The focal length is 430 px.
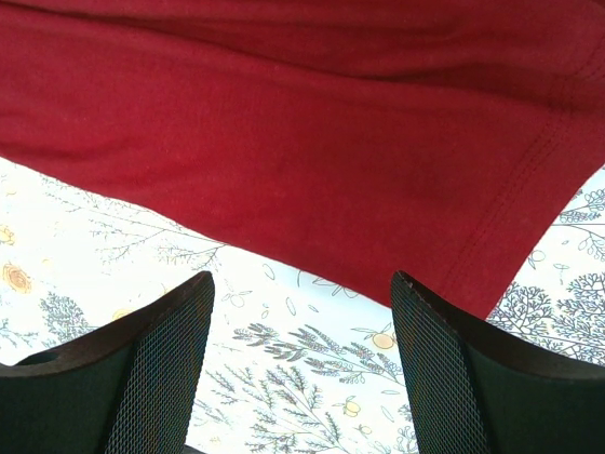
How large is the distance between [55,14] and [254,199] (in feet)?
0.417

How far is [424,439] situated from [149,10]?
191 mm

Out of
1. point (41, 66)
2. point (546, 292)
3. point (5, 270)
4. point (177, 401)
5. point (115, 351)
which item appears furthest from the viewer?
point (5, 270)

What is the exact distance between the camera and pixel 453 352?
0.284 feet

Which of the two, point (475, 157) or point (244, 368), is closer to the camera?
point (475, 157)

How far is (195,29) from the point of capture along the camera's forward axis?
187 millimetres

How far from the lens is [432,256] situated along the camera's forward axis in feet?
0.661

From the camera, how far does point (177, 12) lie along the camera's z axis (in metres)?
0.179

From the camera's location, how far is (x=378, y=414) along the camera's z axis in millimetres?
262

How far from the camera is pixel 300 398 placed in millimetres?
278

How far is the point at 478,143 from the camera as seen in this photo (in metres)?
0.172

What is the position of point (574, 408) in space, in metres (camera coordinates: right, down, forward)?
(0.031, 0.021, 0.048)

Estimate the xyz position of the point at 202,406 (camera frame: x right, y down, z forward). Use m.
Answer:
(-0.075, 0.135, 0.318)

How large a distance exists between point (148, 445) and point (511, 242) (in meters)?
0.164

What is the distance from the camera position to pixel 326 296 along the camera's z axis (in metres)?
0.235

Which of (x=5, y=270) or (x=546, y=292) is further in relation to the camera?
(x=5, y=270)

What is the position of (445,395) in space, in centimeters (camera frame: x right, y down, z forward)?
(3.1, 3.6, 9.1)

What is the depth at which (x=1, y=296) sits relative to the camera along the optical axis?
0.341 metres

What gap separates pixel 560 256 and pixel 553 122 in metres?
0.061

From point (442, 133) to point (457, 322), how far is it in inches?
4.02

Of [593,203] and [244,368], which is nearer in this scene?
[593,203]

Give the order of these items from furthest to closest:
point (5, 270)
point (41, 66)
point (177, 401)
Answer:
point (5, 270) → point (41, 66) → point (177, 401)

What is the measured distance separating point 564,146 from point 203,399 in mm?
280
